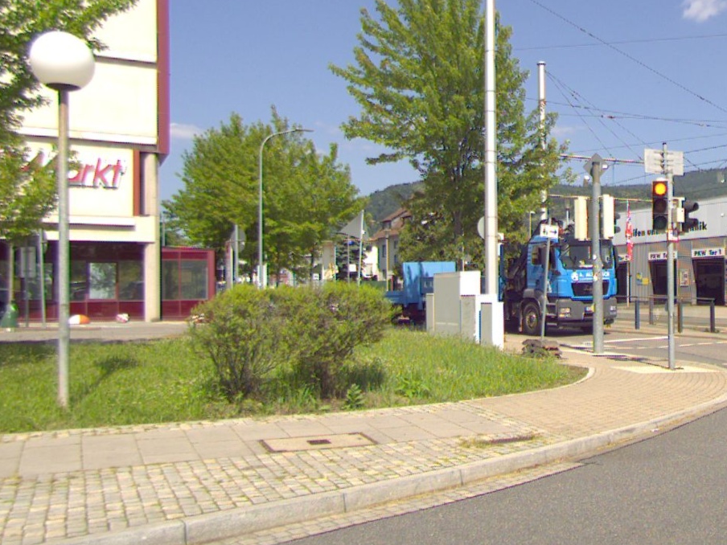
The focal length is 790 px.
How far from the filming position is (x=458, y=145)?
75.9 ft

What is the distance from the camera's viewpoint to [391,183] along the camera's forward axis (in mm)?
26649

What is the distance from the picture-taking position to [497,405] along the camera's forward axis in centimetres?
828

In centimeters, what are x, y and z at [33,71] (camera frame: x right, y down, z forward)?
(-303, -181, 831)

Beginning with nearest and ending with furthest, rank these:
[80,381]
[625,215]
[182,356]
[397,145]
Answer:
[80,381] → [182,356] → [397,145] → [625,215]

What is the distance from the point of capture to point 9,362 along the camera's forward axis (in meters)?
10.2

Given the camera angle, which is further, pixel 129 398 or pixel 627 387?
pixel 627 387

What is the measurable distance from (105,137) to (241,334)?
30884 millimetres

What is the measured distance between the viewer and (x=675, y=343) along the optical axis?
17321 mm

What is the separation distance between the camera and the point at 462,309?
667 inches

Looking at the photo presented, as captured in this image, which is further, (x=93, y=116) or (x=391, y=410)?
(x=93, y=116)

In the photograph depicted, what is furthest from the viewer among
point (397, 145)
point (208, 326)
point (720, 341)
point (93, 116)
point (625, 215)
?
point (625, 215)

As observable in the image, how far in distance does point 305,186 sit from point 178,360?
92.5 ft

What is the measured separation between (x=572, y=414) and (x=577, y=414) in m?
0.05

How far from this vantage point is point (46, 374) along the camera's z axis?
968cm

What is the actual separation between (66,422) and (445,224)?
1712 centimetres

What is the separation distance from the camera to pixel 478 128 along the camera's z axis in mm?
24832

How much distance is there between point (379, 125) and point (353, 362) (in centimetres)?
1399

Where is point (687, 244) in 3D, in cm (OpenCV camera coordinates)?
(2119, -179, 4916)

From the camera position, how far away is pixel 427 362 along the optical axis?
10686 millimetres

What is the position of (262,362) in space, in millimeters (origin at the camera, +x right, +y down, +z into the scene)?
(-1046, 944, 9015)

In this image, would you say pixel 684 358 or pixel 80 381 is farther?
pixel 684 358

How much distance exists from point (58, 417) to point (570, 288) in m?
17.3
